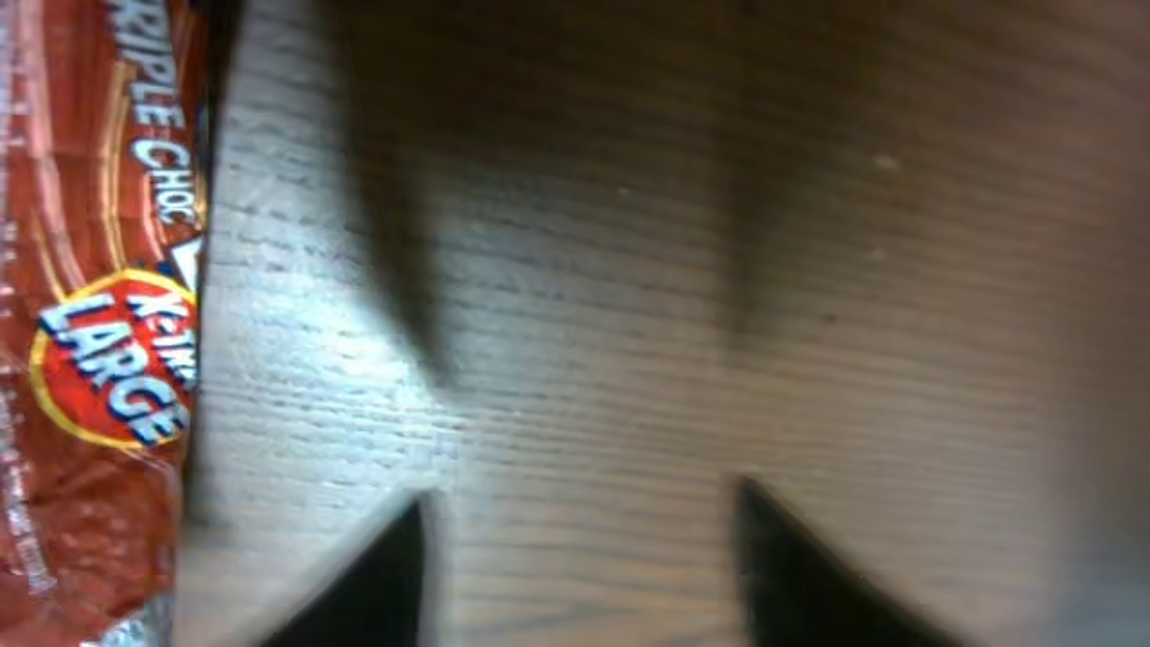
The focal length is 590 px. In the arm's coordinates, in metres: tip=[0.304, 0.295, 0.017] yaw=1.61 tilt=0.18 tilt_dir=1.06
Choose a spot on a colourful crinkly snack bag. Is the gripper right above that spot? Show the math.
Colourful crinkly snack bag: pixel (101, 56)
Where the gripper would land: (548, 427)
Error right in the picture ~ -0.053 m
Error up in the picture ~ 0.070 m
Picture right, in the arm's axes = (cos(yaw), sin(yaw)) = (cos(1.61), sin(1.61)) = (-0.039, 0.999)
Picture up, in the arm's axes = (-sin(yaw), cos(yaw)) = (-0.999, -0.039)
Move = error right * picture right + error up * picture up = -0.053 * (-0.039, 0.999) + 0.070 * (-0.999, -0.039) = (-0.068, -0.056) m
Goal = tip + move = (0.304, 0.295) + (-0.068, -0.056) = (0.236, 0.239) m
Distance to move = sqrt((-0.068)**2 + (-0.056)**2) = 0.088 m
Lined up (within 0.02 m)? 0.088 >= 0.02, so no
